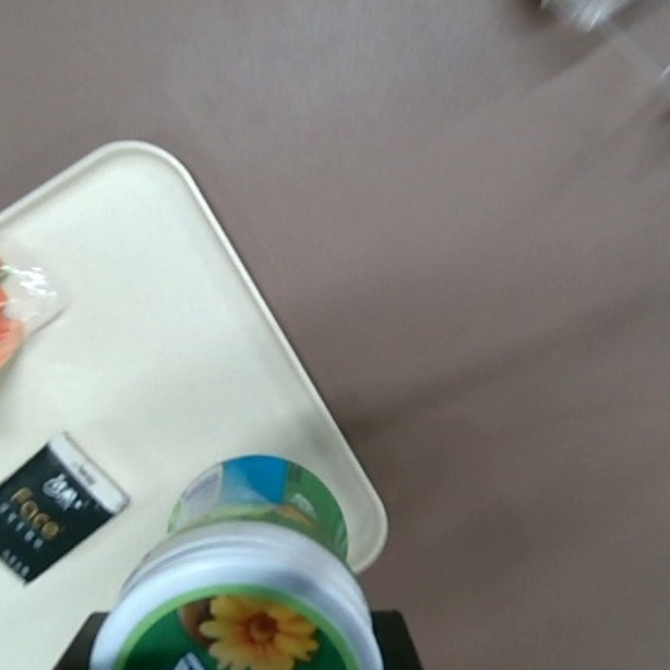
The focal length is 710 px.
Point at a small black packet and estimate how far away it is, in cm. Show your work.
Pixel: (56, 499)
Edge pixels: (15, 473), (75, 545)
Size in the image = √((75 - 15)² + (545 - 473)²) = 94 px
Actual size ≈ 5.2 cm
Distance from the camera = focal length × actual size / size in the image = 710 × 5.2 / 94 = 39.3 cm
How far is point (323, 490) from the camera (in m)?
0.202
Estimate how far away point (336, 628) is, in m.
0.124
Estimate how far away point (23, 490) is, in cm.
38.7
